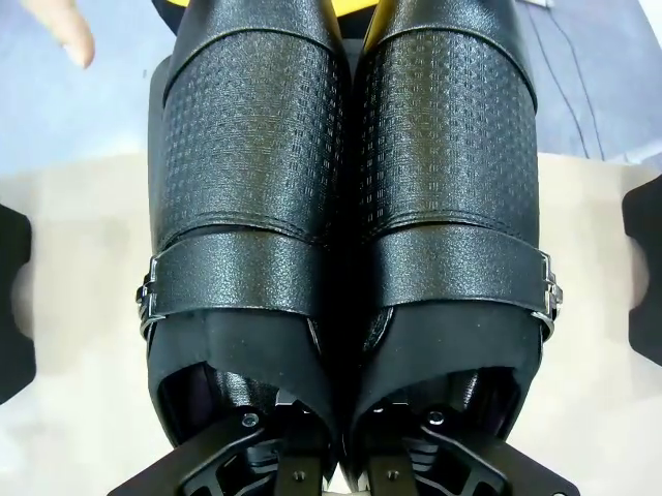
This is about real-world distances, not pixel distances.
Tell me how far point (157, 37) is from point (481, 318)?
151.7cm

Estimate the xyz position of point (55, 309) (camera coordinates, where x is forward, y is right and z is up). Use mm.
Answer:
(291, -267, -53)

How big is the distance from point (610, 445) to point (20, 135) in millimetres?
2033

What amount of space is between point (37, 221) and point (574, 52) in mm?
1812

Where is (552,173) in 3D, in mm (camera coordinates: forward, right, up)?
(303, 205, 76)

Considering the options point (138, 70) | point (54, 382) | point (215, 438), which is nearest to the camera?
point (215, 438)

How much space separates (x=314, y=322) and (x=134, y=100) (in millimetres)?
1373

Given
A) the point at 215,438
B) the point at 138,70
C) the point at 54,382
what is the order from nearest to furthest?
1. the point at 215,438
2. the point at 54,382
3. the point at 138,70

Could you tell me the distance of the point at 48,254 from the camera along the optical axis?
29.5cm

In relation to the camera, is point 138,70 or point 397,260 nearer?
point 397,260

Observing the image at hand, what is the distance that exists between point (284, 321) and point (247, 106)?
0.061 meters

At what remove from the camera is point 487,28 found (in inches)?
4.03

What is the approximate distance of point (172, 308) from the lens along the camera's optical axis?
0.310ft

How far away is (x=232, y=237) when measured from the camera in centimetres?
9.2

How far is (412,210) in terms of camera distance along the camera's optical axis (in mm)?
96

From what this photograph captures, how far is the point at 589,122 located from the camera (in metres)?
1.173

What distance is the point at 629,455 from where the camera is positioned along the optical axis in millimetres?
282

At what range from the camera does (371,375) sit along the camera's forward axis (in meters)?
0.091

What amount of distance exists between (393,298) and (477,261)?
0.074ft

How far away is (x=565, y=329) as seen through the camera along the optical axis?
29.3 cm

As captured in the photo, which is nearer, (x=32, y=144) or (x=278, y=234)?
(x=278, y=234)

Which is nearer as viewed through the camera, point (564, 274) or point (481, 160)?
point (481, 160)

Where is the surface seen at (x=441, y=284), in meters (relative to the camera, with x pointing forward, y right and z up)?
(0.087, 0.026, -0.007)
